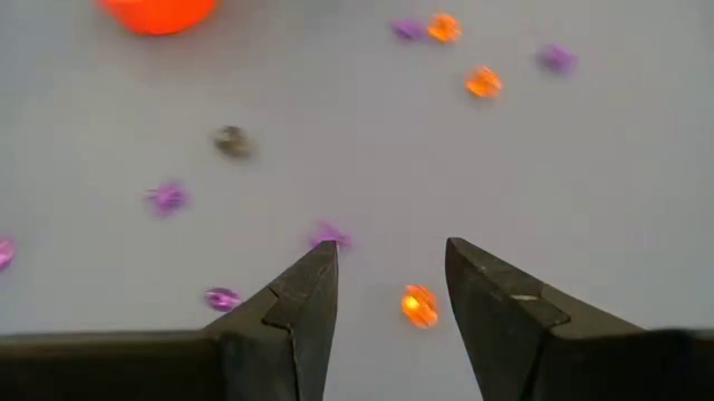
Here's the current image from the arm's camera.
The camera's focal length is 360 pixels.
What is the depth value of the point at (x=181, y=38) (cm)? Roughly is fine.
33 cm

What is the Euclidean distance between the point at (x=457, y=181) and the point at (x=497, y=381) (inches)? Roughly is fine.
8 in

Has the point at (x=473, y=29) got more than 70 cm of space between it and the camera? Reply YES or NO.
NO

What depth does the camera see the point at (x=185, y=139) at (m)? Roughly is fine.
0.29 m

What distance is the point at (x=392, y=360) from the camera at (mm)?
224 mm

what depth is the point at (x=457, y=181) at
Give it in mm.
269 mm

